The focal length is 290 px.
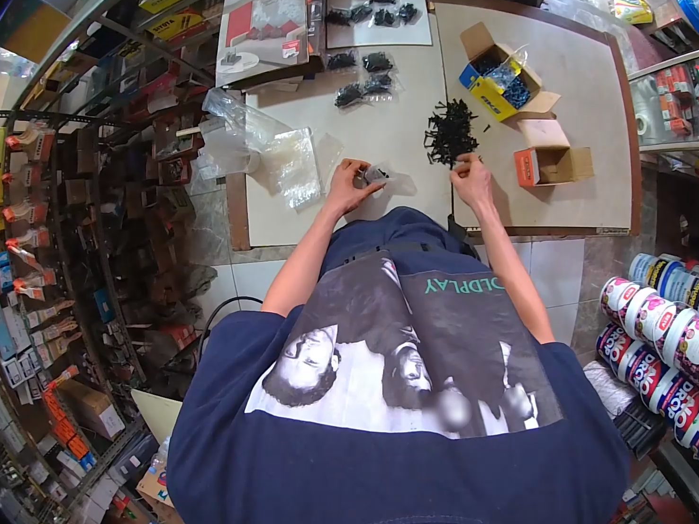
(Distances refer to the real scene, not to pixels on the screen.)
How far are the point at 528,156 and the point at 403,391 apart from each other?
56.8 cm

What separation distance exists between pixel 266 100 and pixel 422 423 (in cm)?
68.8

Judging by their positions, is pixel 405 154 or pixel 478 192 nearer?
pixel 478 192

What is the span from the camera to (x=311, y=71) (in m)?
0.51

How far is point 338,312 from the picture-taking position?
26.4 centimetres

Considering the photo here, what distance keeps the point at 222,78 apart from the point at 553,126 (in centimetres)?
73.7

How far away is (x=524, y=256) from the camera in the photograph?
1.35 m

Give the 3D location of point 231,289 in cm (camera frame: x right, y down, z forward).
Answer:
(-65.4, 15.3, 151.7)

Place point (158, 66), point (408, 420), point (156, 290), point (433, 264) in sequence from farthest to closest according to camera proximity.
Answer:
point (156, 290) → point (158, 66) → point (433, 264) → point (408, 420)

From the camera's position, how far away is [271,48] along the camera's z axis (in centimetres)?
46.5

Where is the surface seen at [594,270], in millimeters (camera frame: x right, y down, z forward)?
(1487, 51, 1314)

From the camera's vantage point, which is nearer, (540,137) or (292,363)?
(292,363)

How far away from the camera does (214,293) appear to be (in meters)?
1.52

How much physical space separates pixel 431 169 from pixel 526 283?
1.071ft

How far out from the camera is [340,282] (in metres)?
0.30

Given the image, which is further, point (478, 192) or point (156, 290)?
point (156, 290)

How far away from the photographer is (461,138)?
0.57m

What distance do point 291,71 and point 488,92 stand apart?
0.42 metres

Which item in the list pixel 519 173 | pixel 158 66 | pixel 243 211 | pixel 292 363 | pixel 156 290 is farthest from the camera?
pixel 156 290

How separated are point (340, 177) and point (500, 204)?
367 millimetres

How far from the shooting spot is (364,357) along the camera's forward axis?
21.5cm

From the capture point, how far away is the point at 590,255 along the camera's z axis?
1.27 meters

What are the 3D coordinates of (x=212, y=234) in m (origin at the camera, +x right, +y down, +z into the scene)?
(-0.767, -0.152, 1.496)
